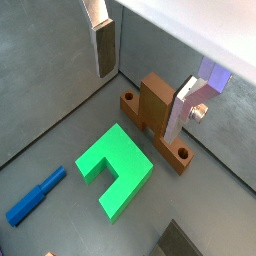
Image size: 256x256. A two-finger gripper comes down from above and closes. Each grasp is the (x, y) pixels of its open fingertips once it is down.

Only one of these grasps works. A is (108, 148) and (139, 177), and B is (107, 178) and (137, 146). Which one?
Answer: B

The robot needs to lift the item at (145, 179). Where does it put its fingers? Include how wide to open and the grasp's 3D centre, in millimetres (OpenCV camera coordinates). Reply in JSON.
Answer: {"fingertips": [[82, 151], [104, 182]], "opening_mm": 69, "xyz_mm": [-62, 54, 300]}

